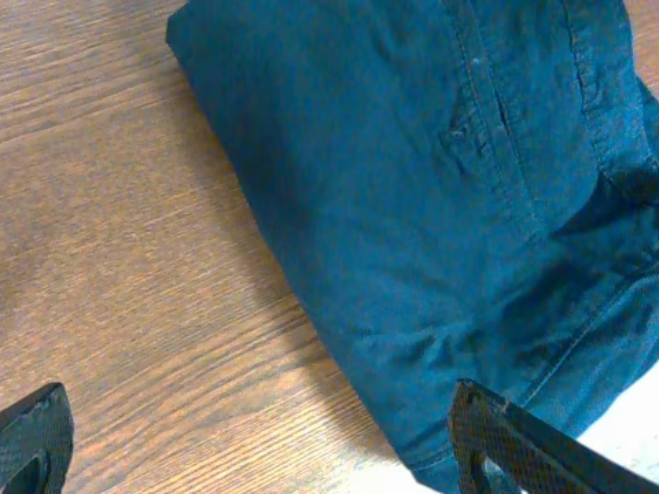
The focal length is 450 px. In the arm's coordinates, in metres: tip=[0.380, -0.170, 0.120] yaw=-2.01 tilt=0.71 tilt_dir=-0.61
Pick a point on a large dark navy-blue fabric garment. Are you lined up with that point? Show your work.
Large dark navy-blue fabric garment: at (474, 192)
Where the gripper would land, going straight down: (223, 378)
Gap right in the image ≈ 0.126 m
Gap up in the image ≈ 0.094 m
Image right, in the arm's axes = (cos(yaw), sin(yaw)) = (cos(-2.01), sin(-2.01)) = (-0.425, -0.905)
Image up, in the arm's axes = (-sin(yaw), cos(yaw)) = (0.905, -0.425)
Move = gap right × image right + gap up × image up = 0.126 × (-0.425, -0.905) + 0.094 × (0.905, -0.425) = (0.032, -0.154) m
Goal = tip + move = (0.380, -0.170) + (0.032, -0.154) = (0.412, -0.324) m
Length of the move = √(0.032² + (-0.154)²) = 0.157 m
Lined up (within 0.02 m)? 0.157 ≥ 0.02, so no
